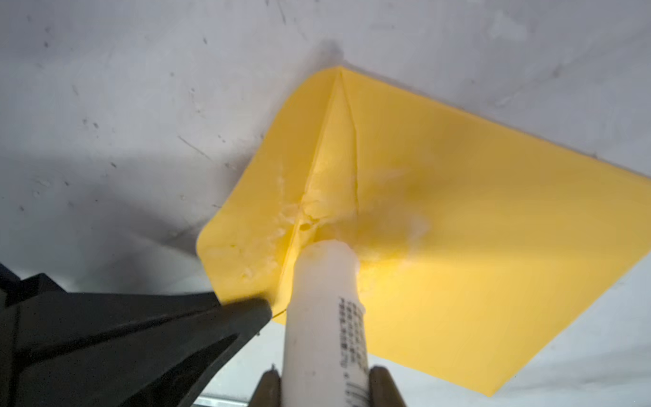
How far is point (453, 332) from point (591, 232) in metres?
0.062

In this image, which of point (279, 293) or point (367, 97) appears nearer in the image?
point (367, 97)

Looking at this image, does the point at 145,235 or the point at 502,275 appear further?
the point at 145,235

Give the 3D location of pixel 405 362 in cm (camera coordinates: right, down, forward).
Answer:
(3.8, 7.0, 15.2)

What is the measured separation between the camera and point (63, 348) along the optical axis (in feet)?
0.325

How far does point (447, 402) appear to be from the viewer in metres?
0.163

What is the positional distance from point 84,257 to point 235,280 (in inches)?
3.62

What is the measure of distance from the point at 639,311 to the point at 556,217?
0.174ft

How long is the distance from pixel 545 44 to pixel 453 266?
7.1 centimetres

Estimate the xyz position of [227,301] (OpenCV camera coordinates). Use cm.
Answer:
(-3.8, 3.6, 12.4)

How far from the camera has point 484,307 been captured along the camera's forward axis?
127 mm

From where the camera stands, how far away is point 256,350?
168 millimetres

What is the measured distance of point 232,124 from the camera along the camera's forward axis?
106mm

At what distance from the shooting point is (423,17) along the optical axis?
82mm

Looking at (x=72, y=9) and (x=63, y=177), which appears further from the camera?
(x=63, y=177)

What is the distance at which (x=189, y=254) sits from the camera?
0.459 ft

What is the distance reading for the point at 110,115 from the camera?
0.111m
